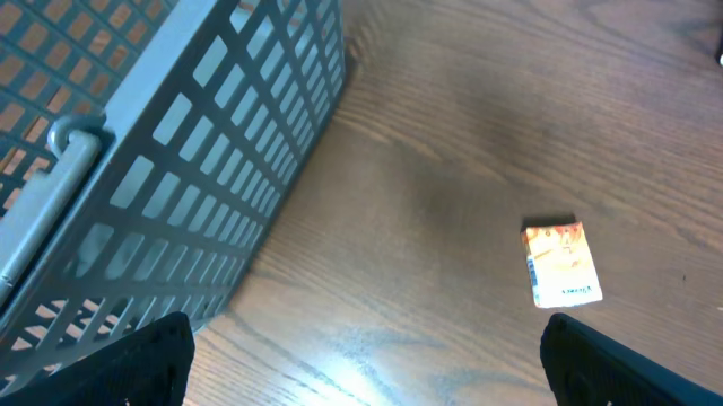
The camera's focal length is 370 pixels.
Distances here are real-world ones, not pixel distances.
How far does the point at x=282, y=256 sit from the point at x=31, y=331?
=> Approx. 24.2 centimetres
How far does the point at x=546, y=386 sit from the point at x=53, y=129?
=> Approx. 39.9 centimetres
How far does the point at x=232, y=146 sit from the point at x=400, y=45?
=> Approx. 29.7 centimetres
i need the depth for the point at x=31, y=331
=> Approx. 16.3 centimetres
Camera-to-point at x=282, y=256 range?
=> Approx. 39.7 centimetres
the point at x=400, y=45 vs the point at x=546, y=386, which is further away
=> The point at x=400, y=45
